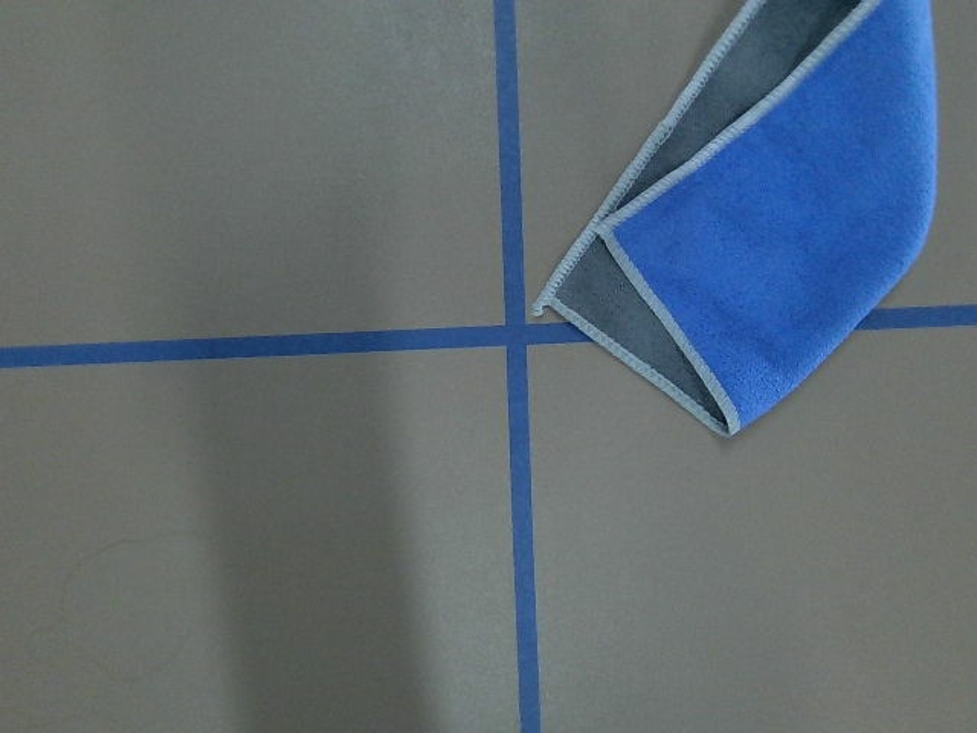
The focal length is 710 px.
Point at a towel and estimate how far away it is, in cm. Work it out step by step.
Location: (768, 214)
Edge pixels: (670, 113), (900, 278)
Size in the image = √((900 - 670)² + (278 - 113)²) = 283 px
True size ≈ 13.1 cm
Distance = focal length · true size / size in the image = 710 · 13.1 / 283 = 32.9 cm
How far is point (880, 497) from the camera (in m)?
0.348
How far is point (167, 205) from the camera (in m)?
0.342
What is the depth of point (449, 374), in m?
0.345
